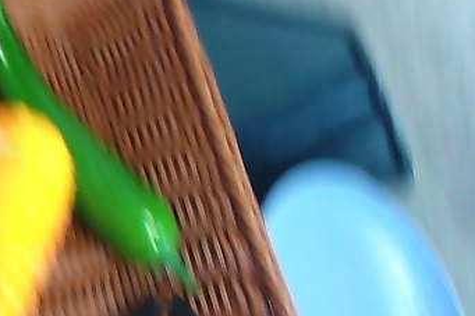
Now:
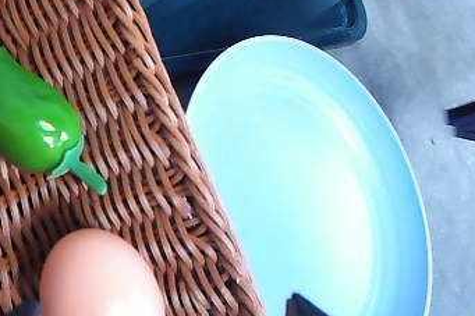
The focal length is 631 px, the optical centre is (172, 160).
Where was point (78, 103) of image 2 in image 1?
[172, 207]
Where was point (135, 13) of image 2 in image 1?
[228, 135]
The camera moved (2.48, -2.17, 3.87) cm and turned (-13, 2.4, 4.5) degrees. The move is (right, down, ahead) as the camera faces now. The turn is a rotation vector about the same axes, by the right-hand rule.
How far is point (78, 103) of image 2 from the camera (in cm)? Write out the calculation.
Same point in image 1: (172, 207)
Lens distortion: small
Without the rotation = (172, 207) rotated by (13, -2.4, -4.5) degrees = (143, 64)
Shift in x = 143 − 78 = 65 px
Pixels from centre = 143 − 172 = -29 px
Depth = (focal length × move right − pixels from centre × move ahead) / shift = (631 × 2.48 − (-29) × 3.87) / 65 = (1564.88 − (-112.23)) / 65 = 1677.11 / 65 = 25.8 cm
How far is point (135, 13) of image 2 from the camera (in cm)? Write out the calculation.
Same point in image 1: (228, 135)
Lens distortion: small
Without the rotation = (228, 135) rotated by (13, -2.4, -4.5) degrees = (195, -15)
Shift in x = 195 − 135 = 60 px
Pixels from centre = 195 − 172 = 23 px
Depth = (focal length × move right − pixels from centre × move ahead) / shift = (631 × 2.48 − 23 × 3.87) / 60 = (1564.88 − 89.01) / 60 = 1475.87 / 60 = 24.6 cm
